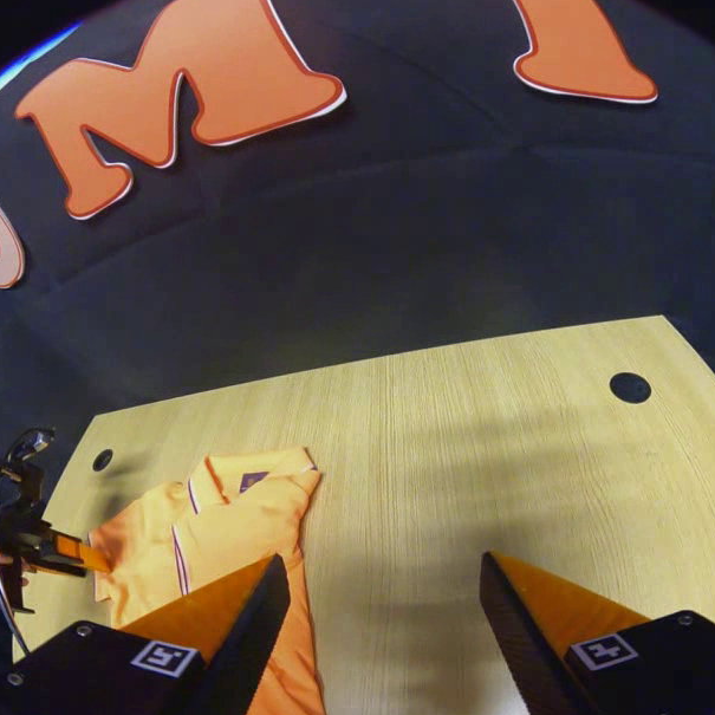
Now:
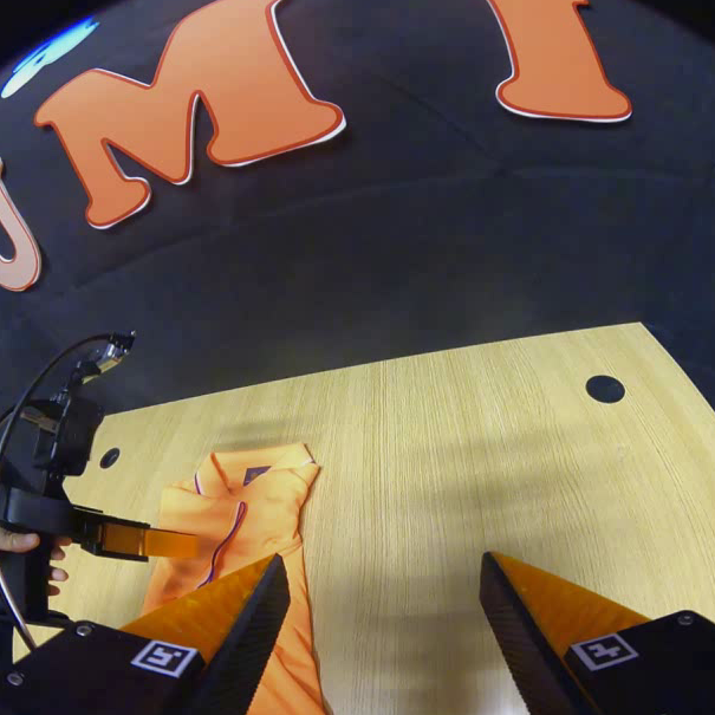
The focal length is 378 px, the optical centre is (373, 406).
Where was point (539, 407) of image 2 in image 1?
[559, 406]
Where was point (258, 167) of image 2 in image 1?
[247, 145]
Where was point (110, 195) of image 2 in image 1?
[90, 183]
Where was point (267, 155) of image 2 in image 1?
[258, 132]
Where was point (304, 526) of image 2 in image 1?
[304, 539]
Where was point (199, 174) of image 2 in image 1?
[183, 156]
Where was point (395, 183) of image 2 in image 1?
[402, 161]
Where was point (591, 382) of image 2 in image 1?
[615, 380]
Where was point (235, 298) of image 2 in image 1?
[228, 289]
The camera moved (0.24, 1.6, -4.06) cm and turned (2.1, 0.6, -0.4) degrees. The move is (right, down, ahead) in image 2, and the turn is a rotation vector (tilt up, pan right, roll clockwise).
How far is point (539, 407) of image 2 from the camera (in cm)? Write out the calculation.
In image 1: (559, 406)
Lens distortion: too large to triangulate
Depth by eye ~ 44.4 cm
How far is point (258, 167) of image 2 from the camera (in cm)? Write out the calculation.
In image 1: (247, 145)
Lens distortion: too large to triangulate
Depth by eye ~ 32.0 cm
